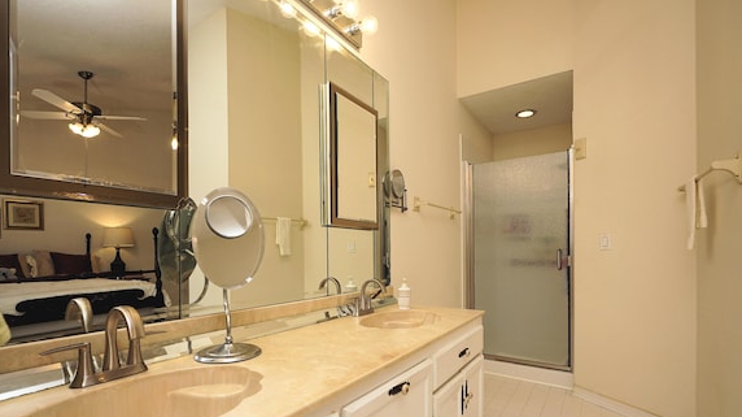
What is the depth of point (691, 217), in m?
1.66
